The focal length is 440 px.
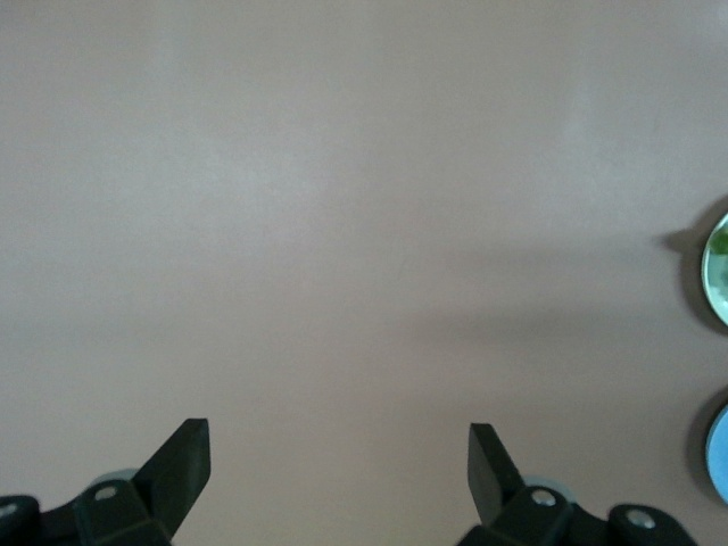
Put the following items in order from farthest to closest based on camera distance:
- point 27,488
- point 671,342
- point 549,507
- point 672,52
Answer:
point 27,488, point 671,342, point 672,52, point 549,507

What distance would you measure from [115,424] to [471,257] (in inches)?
21.20

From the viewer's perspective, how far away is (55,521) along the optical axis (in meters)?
0.10

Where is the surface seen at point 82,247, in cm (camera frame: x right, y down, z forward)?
(-37.7, -4.0, 57.8)

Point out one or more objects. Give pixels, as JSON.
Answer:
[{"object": "mint plate", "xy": [719, 267]}]

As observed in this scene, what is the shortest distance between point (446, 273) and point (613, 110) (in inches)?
11.25

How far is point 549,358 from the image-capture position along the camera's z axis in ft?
1.90

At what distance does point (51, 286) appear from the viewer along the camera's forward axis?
58.6 cm

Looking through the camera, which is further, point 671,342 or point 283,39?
point 671,342

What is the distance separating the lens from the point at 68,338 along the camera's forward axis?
1.951 ft

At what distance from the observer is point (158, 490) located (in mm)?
116

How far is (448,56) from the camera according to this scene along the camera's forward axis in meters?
0.54

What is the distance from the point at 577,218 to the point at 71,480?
2.561 ft

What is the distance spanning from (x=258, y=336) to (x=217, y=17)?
0.40 m

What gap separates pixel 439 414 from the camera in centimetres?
59.3

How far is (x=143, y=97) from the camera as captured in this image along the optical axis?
1.809 feet

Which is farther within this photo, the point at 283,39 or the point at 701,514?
the point at 701,514

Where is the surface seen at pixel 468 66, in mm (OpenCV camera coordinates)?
(123, -259, 537)
